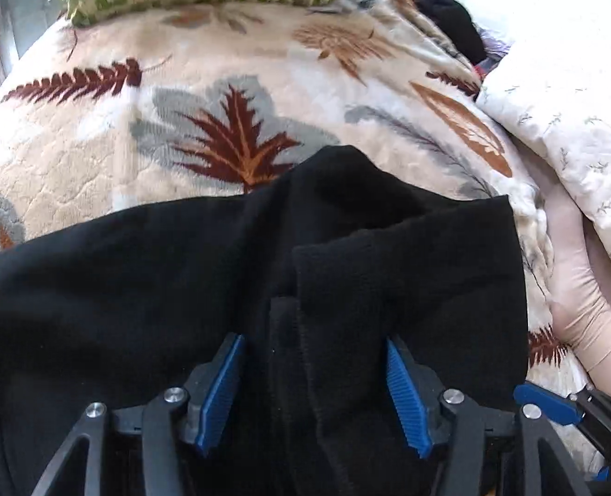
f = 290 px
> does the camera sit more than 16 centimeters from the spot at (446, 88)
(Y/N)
Y
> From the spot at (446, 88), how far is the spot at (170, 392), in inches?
17.3 inches
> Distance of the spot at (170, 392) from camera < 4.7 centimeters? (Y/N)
N
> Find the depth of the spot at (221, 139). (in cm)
16.7 centimeters
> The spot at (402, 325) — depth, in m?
0.116 meters
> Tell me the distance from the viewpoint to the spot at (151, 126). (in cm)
15.6 centimeters
